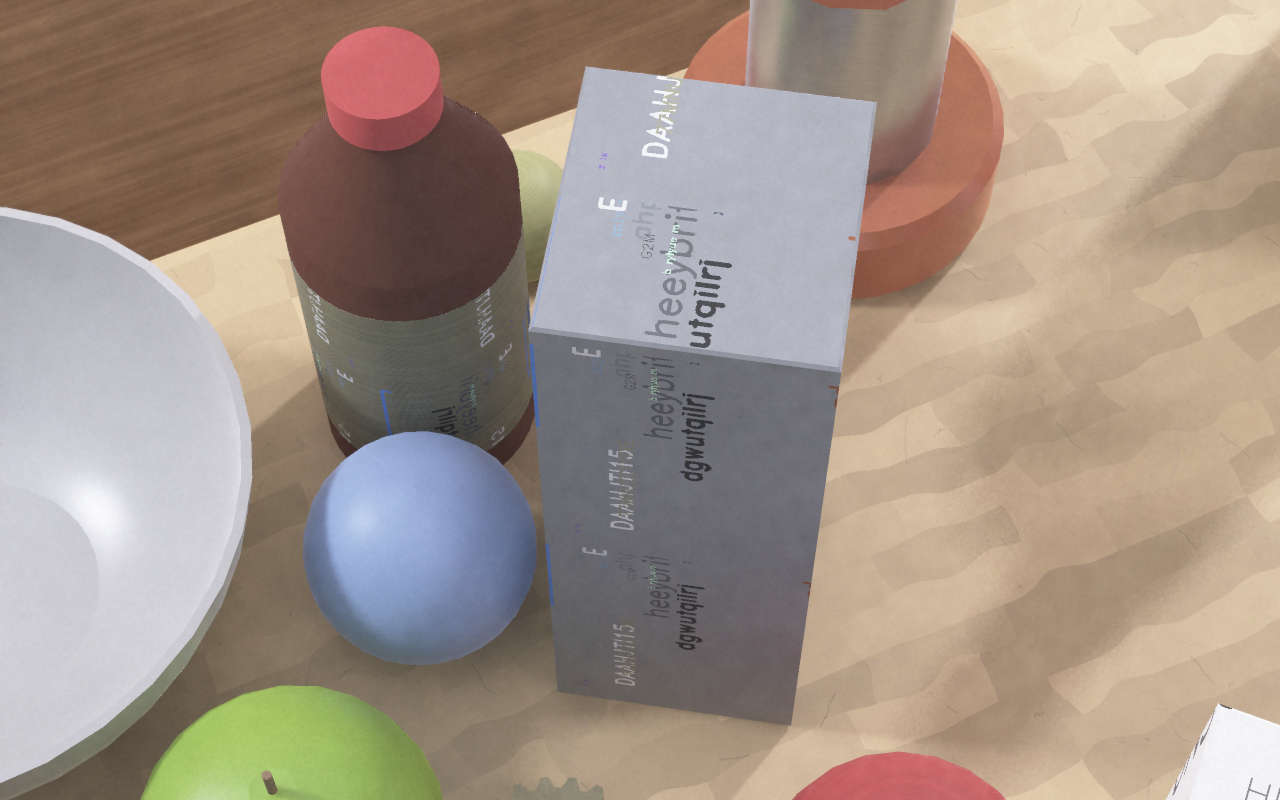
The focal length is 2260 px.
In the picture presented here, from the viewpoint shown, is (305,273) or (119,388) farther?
(119,388)

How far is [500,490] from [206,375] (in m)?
0.094

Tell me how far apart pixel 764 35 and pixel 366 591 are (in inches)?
8.02

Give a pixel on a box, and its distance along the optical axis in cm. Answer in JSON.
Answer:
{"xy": [692, 383], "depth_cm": 50.1}

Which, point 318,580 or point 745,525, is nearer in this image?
point 745,525

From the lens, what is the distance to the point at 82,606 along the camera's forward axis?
67.1 centimetres

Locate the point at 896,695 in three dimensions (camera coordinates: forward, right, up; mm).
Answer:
(661, 75, -86)

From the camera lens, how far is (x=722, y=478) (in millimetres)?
536

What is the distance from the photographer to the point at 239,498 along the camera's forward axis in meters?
0.612

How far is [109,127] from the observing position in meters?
1.180

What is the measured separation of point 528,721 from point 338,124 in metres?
0.188

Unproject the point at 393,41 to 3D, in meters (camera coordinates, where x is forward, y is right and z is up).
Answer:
(0.579, -0.063, 0.092)

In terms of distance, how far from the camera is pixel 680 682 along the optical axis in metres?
0.641

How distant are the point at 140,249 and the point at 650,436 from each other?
805 mm

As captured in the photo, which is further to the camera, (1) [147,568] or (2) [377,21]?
(2) [377,21]

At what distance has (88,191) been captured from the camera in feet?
3.981

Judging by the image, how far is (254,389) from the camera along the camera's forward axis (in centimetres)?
71.5

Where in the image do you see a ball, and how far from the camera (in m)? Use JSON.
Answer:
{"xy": [420, 548], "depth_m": 0.615}

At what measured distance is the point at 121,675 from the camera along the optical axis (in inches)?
25.57
